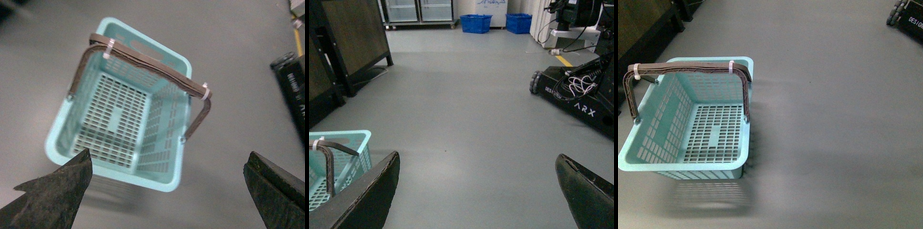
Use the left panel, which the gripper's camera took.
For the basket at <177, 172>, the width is 280 mm.
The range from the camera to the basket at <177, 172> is 435 mm.
